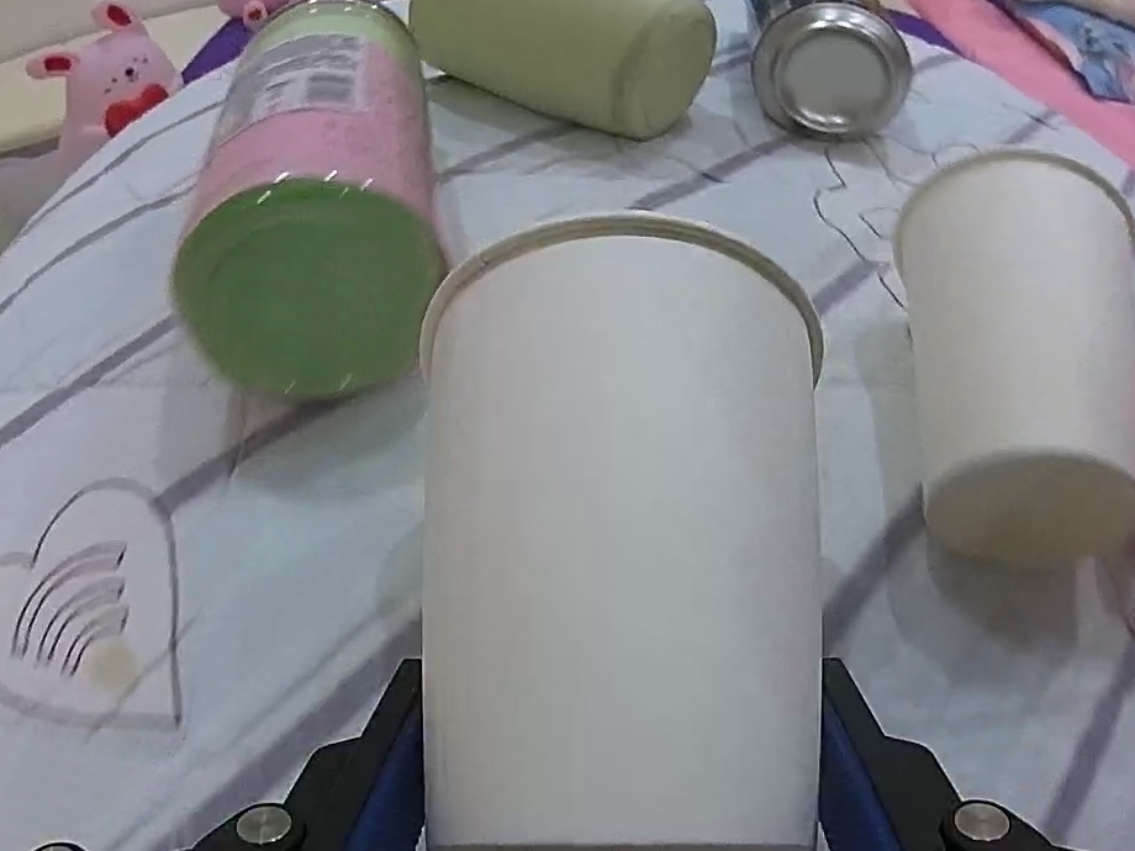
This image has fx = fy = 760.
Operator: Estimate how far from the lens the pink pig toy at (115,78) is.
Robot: 41.0 cm
